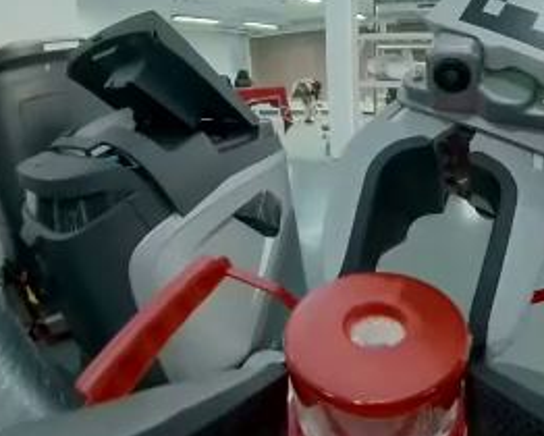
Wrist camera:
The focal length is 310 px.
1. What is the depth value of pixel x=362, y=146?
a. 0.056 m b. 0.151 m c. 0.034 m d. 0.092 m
b
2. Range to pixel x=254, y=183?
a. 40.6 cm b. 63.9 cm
b
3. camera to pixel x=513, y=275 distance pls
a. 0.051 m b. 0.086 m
b
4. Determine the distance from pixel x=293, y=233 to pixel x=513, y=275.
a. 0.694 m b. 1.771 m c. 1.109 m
a
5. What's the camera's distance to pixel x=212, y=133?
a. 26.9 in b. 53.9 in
a
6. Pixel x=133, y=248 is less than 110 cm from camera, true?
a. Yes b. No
a
